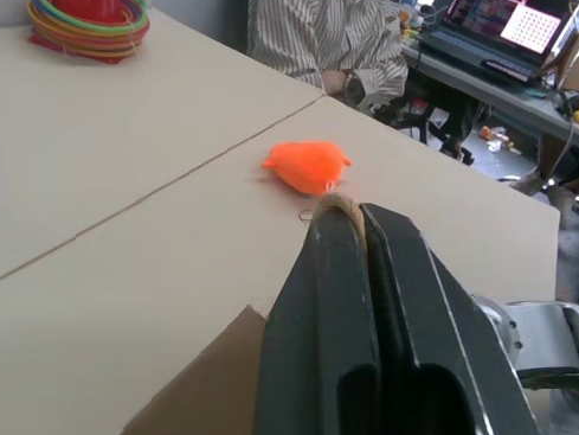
**Question:** I need the width of the orange toy seen at column 309, row 165. [mm] Roughly is fine. Write numbers in words.
**Answer:** Seventy-eight millimetres

**Question:** Nearer to camera: the orange toy seen at column 309, row 165, or the striped shirt?
**Answer:** The orange toy

**Question:** Now find how far the striped shirt seen at column 320, row 16 is from the orange toy seen at column 309, row 165. [mm] Roughly is fine. Write numbers in words.
**Answer:** Six hundred forty-eight millimetres

